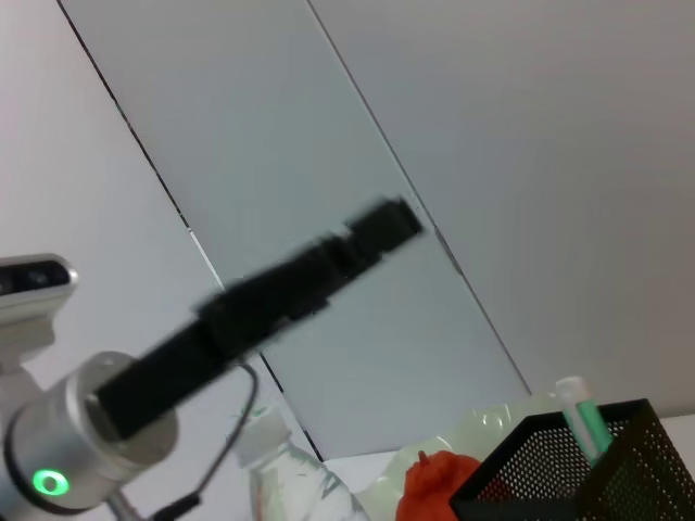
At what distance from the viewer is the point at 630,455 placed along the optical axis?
10.93 inches

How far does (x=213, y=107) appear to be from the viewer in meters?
0.765

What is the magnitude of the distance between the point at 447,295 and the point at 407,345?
95mm

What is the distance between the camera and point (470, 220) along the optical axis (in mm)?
582

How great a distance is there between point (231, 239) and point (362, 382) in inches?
9.89

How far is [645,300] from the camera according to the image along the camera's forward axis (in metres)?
0.503

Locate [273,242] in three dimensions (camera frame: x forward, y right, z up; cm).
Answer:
(79.4, -9.9, 2.3)

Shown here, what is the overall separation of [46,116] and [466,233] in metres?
0.585

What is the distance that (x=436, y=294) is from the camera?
0.646 metres

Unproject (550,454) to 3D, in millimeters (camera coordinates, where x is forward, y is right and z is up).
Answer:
(339, 100, -98)

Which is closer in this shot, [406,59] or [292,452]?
[292,452]

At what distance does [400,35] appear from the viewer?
1.808ft

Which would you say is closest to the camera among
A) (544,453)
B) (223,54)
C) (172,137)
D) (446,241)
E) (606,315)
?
(544,453)

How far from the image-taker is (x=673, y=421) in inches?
20.54

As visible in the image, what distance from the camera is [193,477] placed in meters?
0.834

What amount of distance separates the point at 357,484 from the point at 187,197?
43.2cm

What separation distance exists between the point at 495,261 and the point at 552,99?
0.153 meters

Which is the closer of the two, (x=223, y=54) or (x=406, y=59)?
(x=406, y=59)

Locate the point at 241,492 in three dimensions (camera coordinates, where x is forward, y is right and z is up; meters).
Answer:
(0.861, -0.147, -0.300)

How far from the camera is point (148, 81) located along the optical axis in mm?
835

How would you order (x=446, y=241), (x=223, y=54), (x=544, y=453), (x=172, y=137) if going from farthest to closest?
(x=172, y=137)
(x=223, y=54)
(x=446, y=241)
(x=544, y=453)

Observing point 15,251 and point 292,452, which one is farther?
point 15,251

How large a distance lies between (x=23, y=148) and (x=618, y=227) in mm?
705
